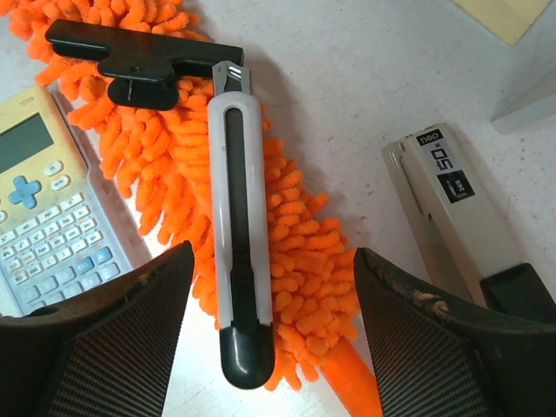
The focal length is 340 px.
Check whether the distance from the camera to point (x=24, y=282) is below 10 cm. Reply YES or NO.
NO
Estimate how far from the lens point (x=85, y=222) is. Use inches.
approximately 8.2 in
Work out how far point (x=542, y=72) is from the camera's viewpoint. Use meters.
approximately 0.212 m
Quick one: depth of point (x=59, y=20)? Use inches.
approximately 6.9 in
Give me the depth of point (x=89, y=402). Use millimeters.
approximately 65 mm
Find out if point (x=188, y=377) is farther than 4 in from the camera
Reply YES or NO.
YES
